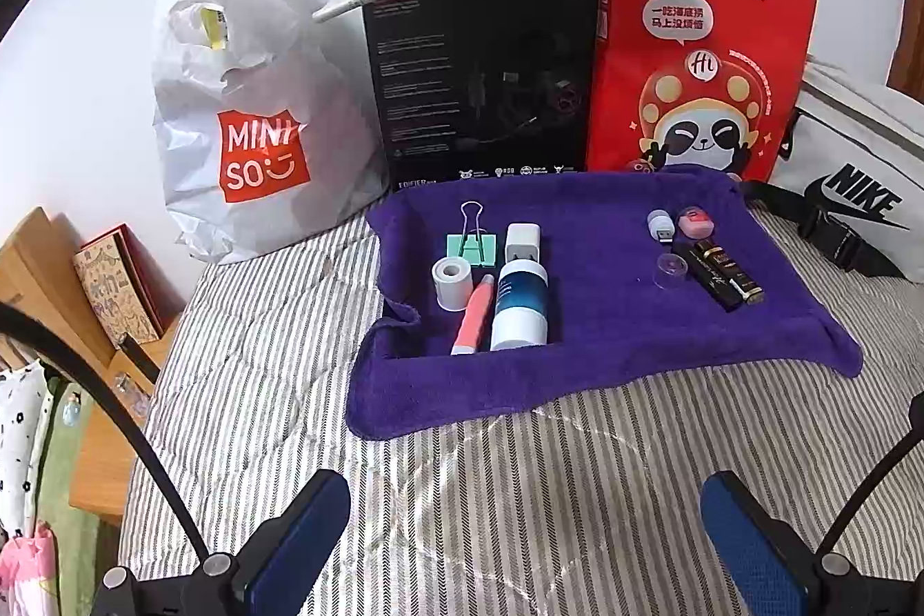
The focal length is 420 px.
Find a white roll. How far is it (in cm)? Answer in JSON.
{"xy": [454, 283], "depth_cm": 29.4}
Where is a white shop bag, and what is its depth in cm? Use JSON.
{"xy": [265, 143], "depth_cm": 26.6}
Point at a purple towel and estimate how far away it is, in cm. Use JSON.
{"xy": [412, 392], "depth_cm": 24.9}
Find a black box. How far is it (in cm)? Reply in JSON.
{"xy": [480, 58], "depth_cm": 31.3}
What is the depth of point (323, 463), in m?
0.244
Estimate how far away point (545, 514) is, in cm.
22.8
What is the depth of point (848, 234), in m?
0.346
